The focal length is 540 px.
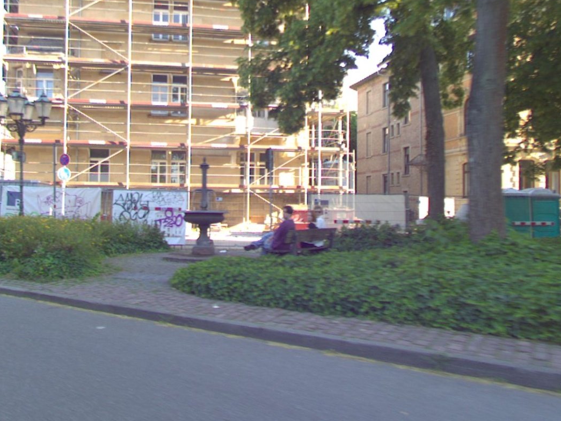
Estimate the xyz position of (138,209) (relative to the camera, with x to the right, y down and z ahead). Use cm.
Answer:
(-483, -3, 1771)

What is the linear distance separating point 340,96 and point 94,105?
47.3 ft

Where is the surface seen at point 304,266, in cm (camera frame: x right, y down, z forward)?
(35, 84, 859)

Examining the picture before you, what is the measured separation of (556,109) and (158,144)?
736 inches

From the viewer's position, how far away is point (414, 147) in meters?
43.1

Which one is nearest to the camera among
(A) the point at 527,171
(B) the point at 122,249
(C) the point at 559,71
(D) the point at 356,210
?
(B) the point at 122,249

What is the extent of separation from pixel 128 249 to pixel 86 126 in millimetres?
15449

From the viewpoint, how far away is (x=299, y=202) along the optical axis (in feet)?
97.1

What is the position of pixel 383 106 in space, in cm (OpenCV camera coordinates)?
(905, -906, 4873)

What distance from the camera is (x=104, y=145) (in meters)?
25.7

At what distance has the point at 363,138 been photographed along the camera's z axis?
52506 mm

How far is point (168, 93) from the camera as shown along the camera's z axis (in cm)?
2808

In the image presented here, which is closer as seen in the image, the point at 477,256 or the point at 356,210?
the point at 477,256

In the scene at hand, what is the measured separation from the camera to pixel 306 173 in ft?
98.3

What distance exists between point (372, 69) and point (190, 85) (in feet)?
54.7

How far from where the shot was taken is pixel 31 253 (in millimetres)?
10007

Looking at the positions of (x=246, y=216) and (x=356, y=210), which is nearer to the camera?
(x=356, y=210)

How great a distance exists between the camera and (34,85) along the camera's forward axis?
1015 inches

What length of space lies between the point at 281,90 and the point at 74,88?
58.9ft

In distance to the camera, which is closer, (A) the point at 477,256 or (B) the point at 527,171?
(A) the point at 477,256

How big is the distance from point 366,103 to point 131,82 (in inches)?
1163

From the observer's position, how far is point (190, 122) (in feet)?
92.5

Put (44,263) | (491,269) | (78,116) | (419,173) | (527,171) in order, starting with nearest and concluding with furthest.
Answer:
1. (491,269)
2. (44,263)
3. (78,116)
4. (527,171)
5. (419,173)
